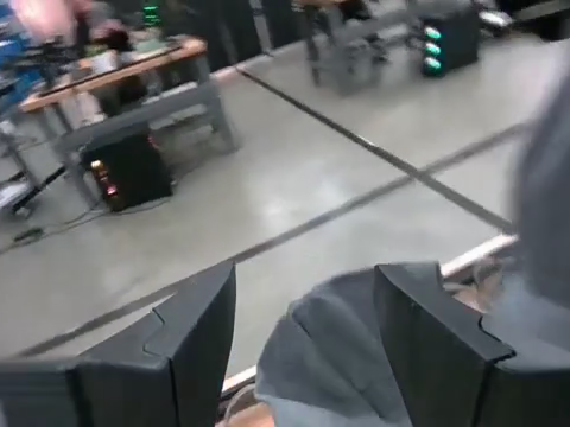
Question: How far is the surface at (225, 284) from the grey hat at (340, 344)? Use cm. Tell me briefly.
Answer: Straight line: 29 centimeters.

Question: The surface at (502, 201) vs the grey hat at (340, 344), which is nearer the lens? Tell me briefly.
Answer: That's the grey hat at (340, 344).

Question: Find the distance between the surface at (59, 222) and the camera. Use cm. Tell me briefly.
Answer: I'd say 289 centimeters.

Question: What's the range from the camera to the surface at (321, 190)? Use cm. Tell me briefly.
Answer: The surface at (321, 190) sits about 238 centimeters away.

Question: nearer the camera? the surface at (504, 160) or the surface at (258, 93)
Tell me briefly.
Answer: Going with the surface at (504, 160).

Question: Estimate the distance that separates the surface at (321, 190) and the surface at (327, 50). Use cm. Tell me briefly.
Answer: About 210 centimeters, straight-line.

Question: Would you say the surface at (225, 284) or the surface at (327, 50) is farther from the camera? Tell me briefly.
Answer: Farther: the surface at (327, 50)

